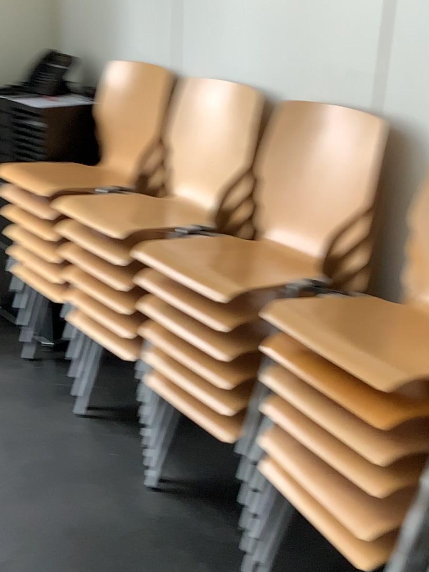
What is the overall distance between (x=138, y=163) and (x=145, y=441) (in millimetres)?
1008

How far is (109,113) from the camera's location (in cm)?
296

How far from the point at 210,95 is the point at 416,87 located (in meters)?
0.78

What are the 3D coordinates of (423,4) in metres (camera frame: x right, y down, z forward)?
(0.52, -0.70, 1.91)

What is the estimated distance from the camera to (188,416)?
2.14 metres

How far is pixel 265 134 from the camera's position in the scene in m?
2.40

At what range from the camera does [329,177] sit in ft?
6.89

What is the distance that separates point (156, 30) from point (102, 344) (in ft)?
3.99

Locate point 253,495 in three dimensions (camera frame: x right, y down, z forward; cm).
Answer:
(11, 57, 210)

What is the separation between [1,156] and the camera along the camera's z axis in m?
3.34

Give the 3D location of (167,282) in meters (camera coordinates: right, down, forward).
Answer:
(-0.13, -0.01, 2.10)

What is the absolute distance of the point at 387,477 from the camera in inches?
65.3

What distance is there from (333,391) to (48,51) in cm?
254

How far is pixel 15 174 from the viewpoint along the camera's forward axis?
278 centimetres

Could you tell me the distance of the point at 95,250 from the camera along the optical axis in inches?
95.8

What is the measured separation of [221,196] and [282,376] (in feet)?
2.81

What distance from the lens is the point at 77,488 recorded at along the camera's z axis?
8.13ft
